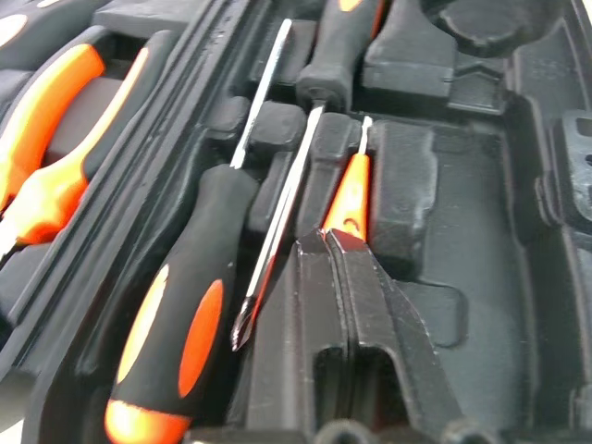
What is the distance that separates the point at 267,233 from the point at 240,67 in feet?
0.246

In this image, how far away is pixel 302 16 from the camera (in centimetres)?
17.0

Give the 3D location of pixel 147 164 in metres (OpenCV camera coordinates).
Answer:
(-0.047, -0.019, 0.117)

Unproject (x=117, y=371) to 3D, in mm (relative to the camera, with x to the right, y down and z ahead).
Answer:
(-44, 37, 90)

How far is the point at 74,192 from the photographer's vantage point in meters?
0.111

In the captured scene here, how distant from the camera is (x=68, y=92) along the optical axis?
0.453 ft

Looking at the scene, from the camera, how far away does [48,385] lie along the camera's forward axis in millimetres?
82

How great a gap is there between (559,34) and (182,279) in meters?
0.169

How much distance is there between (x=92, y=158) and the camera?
4.67 inches

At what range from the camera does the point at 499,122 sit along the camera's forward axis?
0.460 feet

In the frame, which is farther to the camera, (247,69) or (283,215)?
(247,69)

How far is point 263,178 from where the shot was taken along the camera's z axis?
0.128 meters

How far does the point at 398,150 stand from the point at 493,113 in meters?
0.050

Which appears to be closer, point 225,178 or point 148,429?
point 148,429

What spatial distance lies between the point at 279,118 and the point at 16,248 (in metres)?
0.090

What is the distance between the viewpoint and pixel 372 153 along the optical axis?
0.123 meters

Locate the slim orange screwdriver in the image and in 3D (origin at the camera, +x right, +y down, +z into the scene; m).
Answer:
(351, 196), at (0.017, -0.008, 0.114)

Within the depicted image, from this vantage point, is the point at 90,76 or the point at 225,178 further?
the point at 90,76
